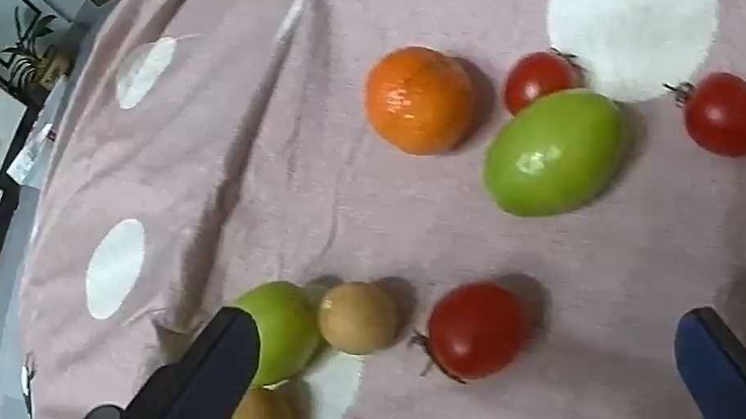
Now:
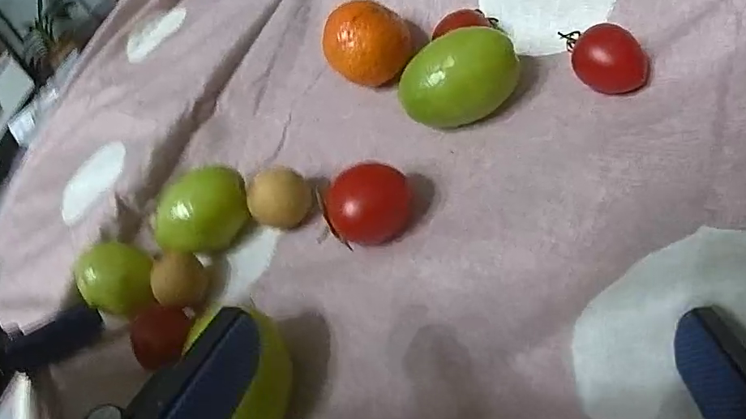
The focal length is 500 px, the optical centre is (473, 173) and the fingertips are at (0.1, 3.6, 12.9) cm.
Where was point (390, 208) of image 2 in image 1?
[505, 335]
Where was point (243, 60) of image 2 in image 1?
[262, 125]
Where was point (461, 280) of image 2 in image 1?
[600, 410]
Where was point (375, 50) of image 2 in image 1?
[438, 117]
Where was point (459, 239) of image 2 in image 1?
[590, 362]
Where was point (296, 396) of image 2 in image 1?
out of view
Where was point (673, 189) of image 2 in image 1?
out of view
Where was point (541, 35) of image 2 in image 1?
[633, 75]
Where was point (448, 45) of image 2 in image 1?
[543, 122]
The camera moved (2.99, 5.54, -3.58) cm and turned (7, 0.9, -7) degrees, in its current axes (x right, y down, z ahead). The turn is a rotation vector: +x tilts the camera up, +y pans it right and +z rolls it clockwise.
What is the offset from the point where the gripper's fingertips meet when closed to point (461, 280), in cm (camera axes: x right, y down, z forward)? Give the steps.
Same point in image 1: (600, 410)
Lens distortion: too large to triangulate
Estimated depth ≈ 16.0 cm
Right of the camera = (x - centre x) · depth / focal length = (461 - 473) · 16.0 / 500 = -0.4 cm
Down from the camera = (y - centre y) · depth / focal length = (280 - 173) · 16.0 / 500 = 3.4 cm
From the fingertips = (right, down, depth) - fingertips = (-0.4, 3.4, 16.0) - (0.1, 3.6, 12.9) = (-0.5, -0.2, 3.1) cm
Would the fingertips close on that exact spot? no
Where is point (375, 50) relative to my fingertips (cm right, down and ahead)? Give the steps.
Same point in image 1: (438, 117)
Lens distortion: small
Without the rotation = (438, 117) rotated by (-7, -0.9, 7) degrees = (434, 174)
Disparity in y = 174 - 50 = 124 px
Pixels from centre = 174 - 173 = 1 px
Depth = (focal length · move down - pixels from centre · move ahead) / disparity = (500 · 5.54 - 1 · (-3.58)) / 124 = (2770 - (-3.58)) / 124 = 2773.58 / 124 = 22.4 cm
Right of the camera ≈ -4.6 cm
Down from the camera ≈ -5.7 cm
From the fingertips = (right, down, depth) - fingertips = (-4.6, -5.7, 22.4) - (0.1, 3.6, 12.9) = (-4.7, -9.3, 9.5) cm
Would the fingertips close on that exact spot? no
